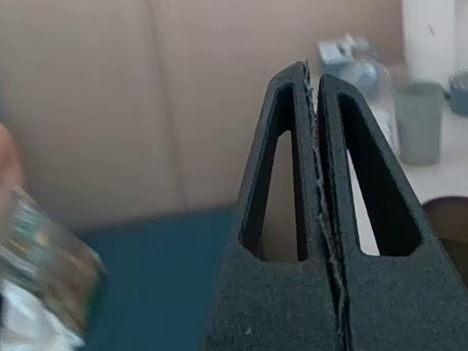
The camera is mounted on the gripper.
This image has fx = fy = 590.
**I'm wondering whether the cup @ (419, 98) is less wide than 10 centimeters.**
Yes.

